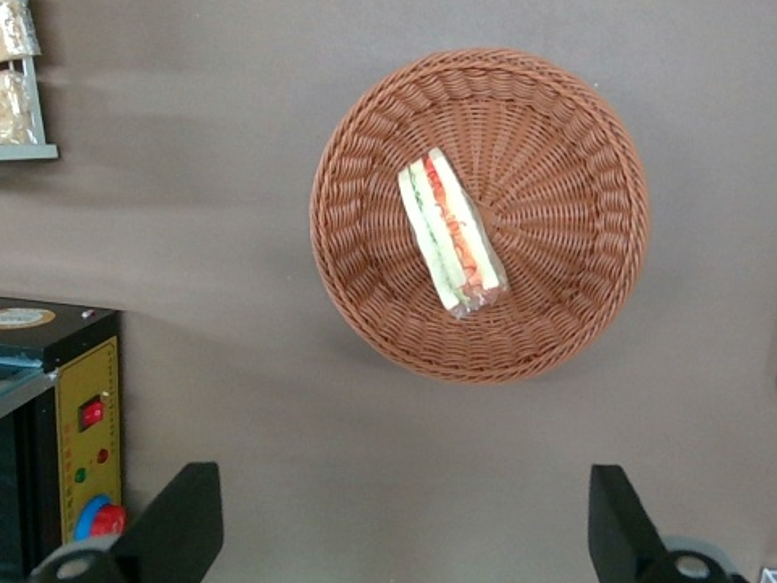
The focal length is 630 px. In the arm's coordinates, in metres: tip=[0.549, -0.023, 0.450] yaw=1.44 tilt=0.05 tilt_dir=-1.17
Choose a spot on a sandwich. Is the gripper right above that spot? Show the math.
Sandwich: at (449, 231)
Spot straight below the gripper: (457, 257)
Error right in the image ~ -0.006 m
Error up in the image ~ 0.018 m
Image right, in the arm's axes = (cos(yaw), sin(yaw)) = (cos(1.44), sin(1.44)) = (0.130, 0.991)
Image up, in the arm's axes = (-sin(yaw), cos(yaw)) = (-0.991, 0.130)
Move = error right * image right + error up * image up = -0.006 * (0.130, 0.991) + 0.018 * (-0.991, 0.130) = (-0.019, -0.004) m
Target = tip + move = (0.549, -0.023) + (-0.019, -0.004) = (0.530, -0.027) m
Distance to move = sqrt((-0.019)**2 + (-0.004)**2) = 0.019 m
Lined up (within 0.02 m)? 0.019 < 0.02, so yes
